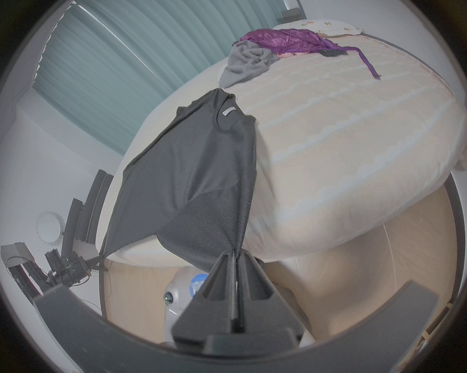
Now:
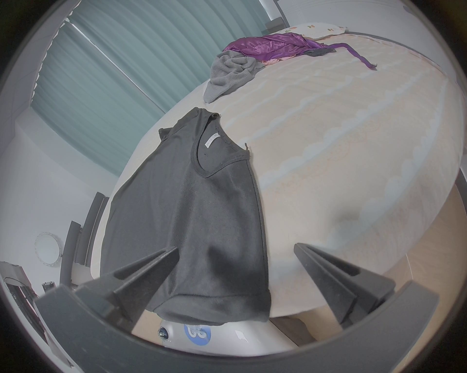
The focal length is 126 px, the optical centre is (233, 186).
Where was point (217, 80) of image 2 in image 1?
[234, 67]
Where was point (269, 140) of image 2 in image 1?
[280, 129]
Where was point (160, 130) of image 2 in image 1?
[178, 108]
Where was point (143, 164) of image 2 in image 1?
[157, 140]
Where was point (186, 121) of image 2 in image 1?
[203, 103]
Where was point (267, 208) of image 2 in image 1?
[277, 175]
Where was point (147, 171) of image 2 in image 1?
[163, 147]
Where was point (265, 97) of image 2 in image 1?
[279, 91]
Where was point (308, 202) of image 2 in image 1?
[305, 173]
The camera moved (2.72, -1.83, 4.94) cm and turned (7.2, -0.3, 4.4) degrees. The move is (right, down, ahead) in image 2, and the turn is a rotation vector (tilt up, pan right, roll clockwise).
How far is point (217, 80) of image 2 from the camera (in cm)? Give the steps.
In image 1: (234, 67)
Lens distortion: too large to triangulate
Depth by eye ≈ 30.8 cm
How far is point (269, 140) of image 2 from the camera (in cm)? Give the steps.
In image 1: (280, 129)
Lens distortion: too large to triangulate
Depth by eye ≈ 14.9 cm
